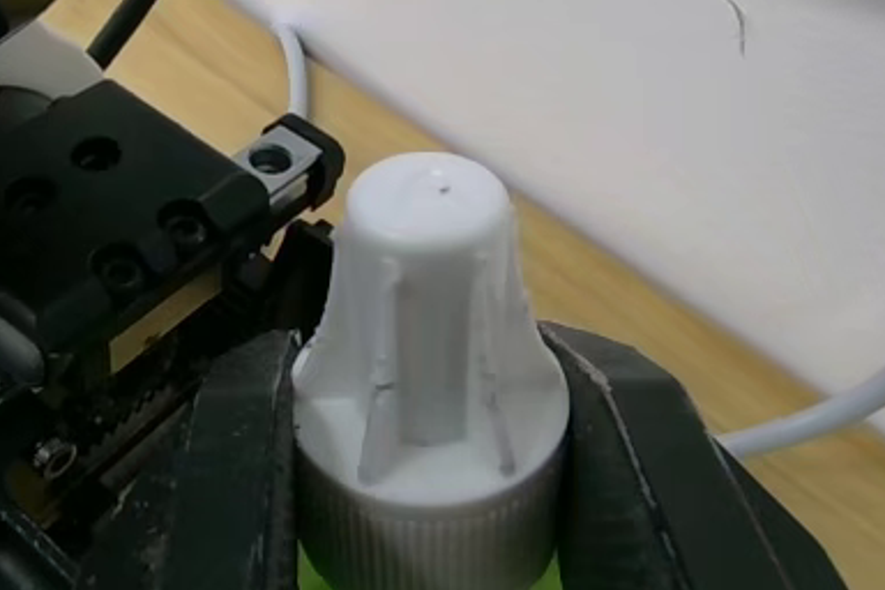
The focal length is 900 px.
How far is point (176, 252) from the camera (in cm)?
11.2
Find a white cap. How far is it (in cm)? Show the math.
Location: (427, 383)
Opposite edges: (296, 397), (563, 385)
Span in the image = √((563 − 296)² + (397 − 385)²) = 267 px
True span ≈ 2.4 cm
Depth = focal length × true span / span in the image = 900 × 2.4 / 267 = 8.1 cm
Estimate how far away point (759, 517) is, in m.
0.066
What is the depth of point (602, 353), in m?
0.085
